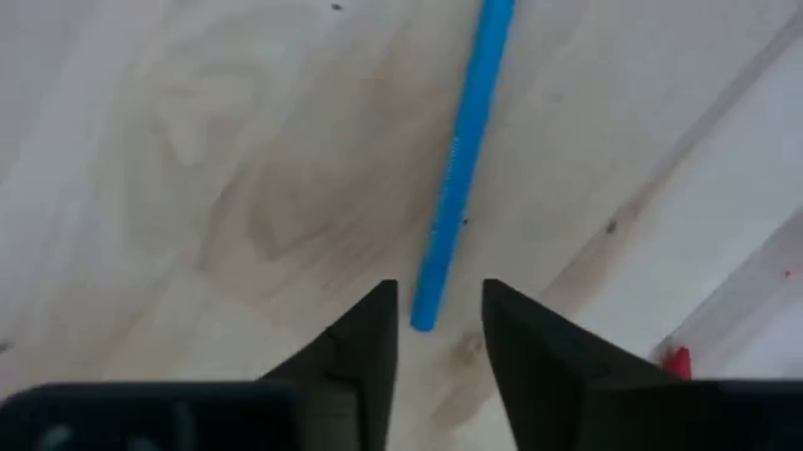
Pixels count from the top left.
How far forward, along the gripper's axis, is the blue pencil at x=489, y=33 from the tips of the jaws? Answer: 1.5 centimeters.
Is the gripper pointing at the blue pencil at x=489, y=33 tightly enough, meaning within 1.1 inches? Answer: No.
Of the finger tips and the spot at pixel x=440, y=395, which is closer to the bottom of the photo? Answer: The spot at pixel x=440, y=395.
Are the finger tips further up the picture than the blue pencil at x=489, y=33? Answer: No.
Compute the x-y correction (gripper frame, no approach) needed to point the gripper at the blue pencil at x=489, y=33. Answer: Right by 1.1 centimeters, up by 6.7 centimeters.
